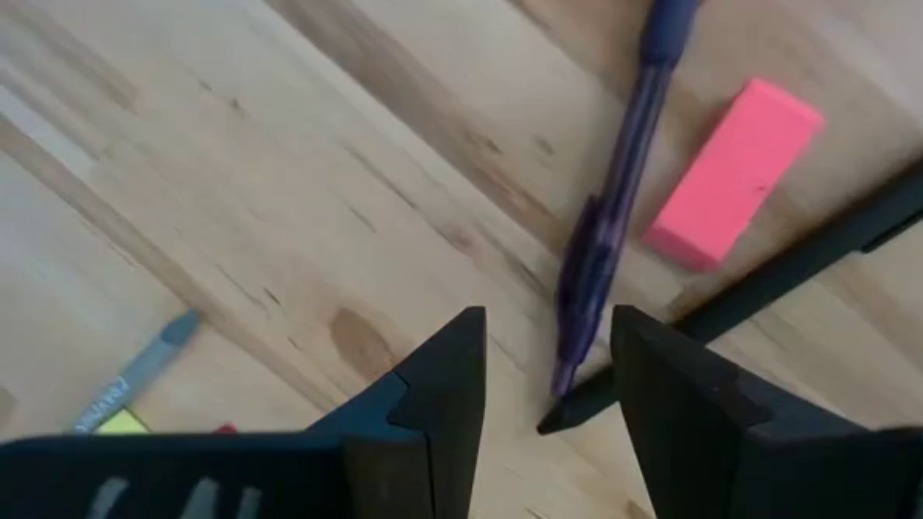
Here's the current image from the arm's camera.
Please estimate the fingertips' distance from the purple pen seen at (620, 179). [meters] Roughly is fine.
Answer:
Something like 0.05 m.
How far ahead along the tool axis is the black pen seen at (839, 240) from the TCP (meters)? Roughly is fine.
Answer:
0.03 m or so.
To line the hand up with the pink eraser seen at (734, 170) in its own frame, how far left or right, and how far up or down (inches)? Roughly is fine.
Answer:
Go 2 in to the right and 1 in up.
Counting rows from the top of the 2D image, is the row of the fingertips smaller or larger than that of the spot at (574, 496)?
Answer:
The row number is smaller for the fingertips.
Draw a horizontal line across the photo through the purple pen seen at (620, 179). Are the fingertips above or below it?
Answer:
The fingertips appear below the purple pen seen at (620, 179) in the photo.
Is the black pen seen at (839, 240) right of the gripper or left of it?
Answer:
Right for the black pen seen at (839, 240).
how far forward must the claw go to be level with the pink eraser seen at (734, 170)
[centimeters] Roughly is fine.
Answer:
Approximately 3 cm.
